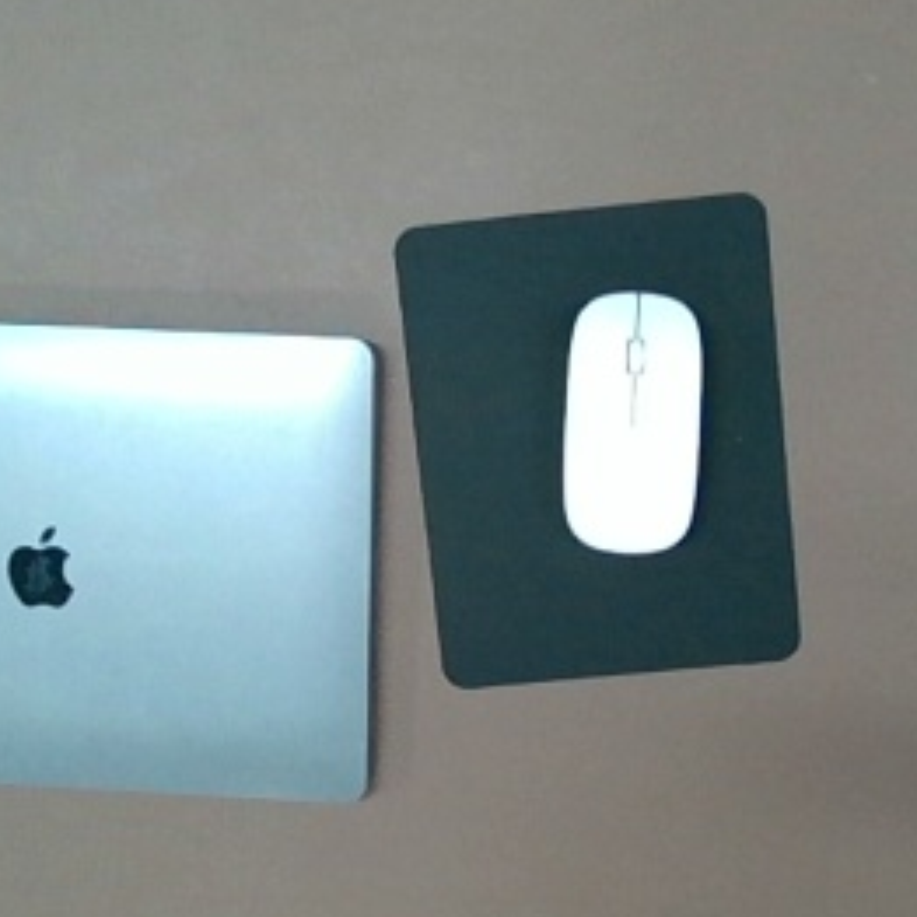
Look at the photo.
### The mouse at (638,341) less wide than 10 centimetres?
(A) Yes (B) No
A

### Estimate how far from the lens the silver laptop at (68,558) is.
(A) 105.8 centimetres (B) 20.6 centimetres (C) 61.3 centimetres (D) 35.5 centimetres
C

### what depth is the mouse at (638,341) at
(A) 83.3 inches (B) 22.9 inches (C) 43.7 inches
B

